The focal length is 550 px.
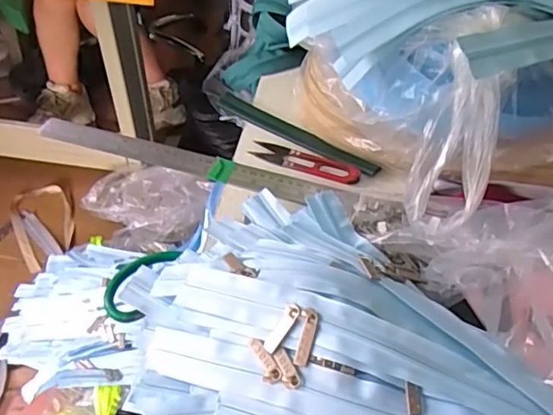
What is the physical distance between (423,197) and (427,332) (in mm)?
99

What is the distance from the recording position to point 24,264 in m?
1.335

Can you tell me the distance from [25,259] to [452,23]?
1.217m

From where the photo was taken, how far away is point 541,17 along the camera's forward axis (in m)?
0.424

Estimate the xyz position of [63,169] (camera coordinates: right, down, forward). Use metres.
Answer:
(-0.575, -0.104, 1.505)

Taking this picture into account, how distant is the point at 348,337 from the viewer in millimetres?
377

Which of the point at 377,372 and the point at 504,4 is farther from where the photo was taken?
the point at 504,4

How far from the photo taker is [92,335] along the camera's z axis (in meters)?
0.970

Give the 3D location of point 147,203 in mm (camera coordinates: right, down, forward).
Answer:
(-277, -9, 1196)

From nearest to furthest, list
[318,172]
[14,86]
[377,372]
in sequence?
1. [377,372]
2. [318,172]
3. [14,86]

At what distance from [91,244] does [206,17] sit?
1.115m

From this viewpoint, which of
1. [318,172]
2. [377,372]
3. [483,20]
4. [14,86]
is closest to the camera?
[377,372]

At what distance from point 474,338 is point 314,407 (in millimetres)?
131

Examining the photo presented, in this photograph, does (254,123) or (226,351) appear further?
(254,123)

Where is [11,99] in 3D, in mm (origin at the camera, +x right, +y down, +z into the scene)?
(-811, -332, 1712)

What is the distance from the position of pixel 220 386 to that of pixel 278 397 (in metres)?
0.045

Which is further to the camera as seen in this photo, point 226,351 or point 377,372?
point 226,351

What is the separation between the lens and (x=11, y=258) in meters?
1.342

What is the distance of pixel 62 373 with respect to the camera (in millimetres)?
963

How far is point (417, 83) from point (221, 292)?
226mm

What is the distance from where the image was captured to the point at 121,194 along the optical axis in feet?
4.068

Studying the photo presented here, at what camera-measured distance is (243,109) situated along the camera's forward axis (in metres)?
0.621

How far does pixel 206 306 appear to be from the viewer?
426 mm
